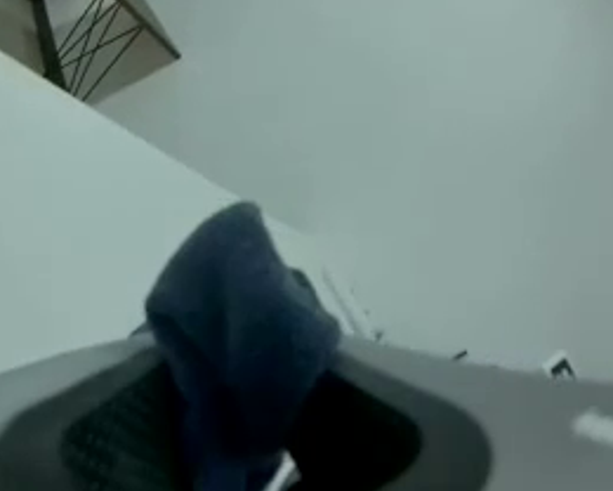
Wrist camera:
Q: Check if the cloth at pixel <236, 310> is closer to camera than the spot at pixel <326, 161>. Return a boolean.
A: True
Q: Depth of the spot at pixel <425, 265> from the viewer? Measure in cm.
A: Roughly 106 cm from the viewpoint.
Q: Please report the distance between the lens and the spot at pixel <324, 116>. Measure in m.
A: I'd estimate 1.15 m.
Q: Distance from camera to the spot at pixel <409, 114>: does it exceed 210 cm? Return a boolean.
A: False
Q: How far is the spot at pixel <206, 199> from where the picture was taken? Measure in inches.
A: That's 19 in.
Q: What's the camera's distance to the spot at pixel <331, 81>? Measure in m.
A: It's 1.15 m away.
